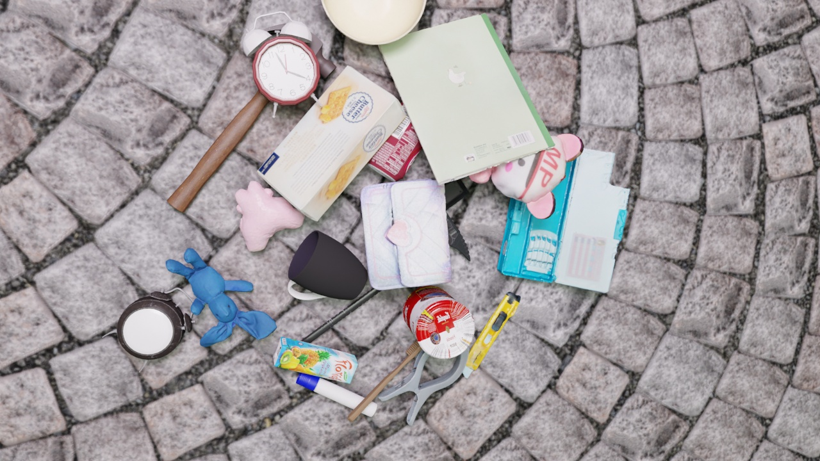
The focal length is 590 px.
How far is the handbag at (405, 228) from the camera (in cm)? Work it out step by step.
Endpoints: (401, 181), (411, 287)
Real size ≈ 16.0 cm
Size in pixels = √((411 − 401)² + (287 − 181)²) = 106 px
Depth = focal length × real size ÷ size in pixels = 590 × 16.0 ÷ 106 = 89.1 cm
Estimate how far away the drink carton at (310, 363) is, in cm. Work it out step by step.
Endpoints: (275, 351), (355, 370)
Real size ≈ 12.6 cm
Size in pixels = √((355 − 275)² + (370 − 351)²) = 82 px
Depth = focal length × real size ÷ size in pixels = 590 × 12.6 ÷ 82 = 90.7 cm
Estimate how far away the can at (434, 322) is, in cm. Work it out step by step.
Endpoints: (403, 319), (473, 319)
Real size ≈ 10.7 cm
Size in pixels = 473 − 403 = 70 px
Depth = focal length × real size ÷ size in pixels = 590 × 10.7 ÷ 70 = 90.2 cm
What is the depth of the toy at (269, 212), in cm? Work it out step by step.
Endpoints: (246, 248), (302, 214)
Real size ≈ 9.5 cm
Size in pixels = √((302 − 246)² + (248 − 214)²) = 66 px
Depth = focal length × real size ÷ size in pixels = 590 × 9.5 ÷ 66 = 84.9 cm
